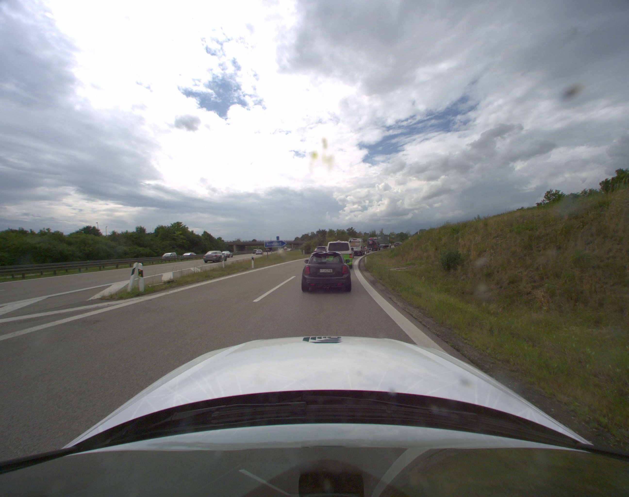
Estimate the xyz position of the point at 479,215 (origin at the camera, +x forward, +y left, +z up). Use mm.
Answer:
(16561, -11275, 2168)

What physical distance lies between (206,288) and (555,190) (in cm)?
7304

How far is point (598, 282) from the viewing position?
5721 millimetres

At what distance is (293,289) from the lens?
28.0 feet

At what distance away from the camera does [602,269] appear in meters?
5.95

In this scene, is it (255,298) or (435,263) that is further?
(435,263)

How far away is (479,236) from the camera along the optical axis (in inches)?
519

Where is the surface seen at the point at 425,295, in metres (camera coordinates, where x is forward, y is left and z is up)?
(7.07, -3.19, -1.43)

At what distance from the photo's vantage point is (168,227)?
7554 cm

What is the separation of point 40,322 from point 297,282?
7.38 meters

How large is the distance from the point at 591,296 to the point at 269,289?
8.89 m

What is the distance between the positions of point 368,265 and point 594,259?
10891 mm

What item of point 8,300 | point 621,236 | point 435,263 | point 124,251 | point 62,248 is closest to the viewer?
point 621,236

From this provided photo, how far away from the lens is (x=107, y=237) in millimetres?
57905

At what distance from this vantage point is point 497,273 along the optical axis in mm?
8873

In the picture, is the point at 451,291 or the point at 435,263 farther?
the point at 435,263

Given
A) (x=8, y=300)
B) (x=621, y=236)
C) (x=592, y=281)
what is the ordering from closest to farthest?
(x=592, y=281) < (x=621, y=236) < (x=8, y=300)

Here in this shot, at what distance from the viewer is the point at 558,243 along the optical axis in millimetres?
7865

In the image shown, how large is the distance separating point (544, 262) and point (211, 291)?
37.1ft

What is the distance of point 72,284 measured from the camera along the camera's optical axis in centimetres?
1162

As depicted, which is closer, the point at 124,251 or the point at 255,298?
the point at 255,298

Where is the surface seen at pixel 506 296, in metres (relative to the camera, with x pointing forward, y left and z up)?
(7.30, -5.82, -1.53)

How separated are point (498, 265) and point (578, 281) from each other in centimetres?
327
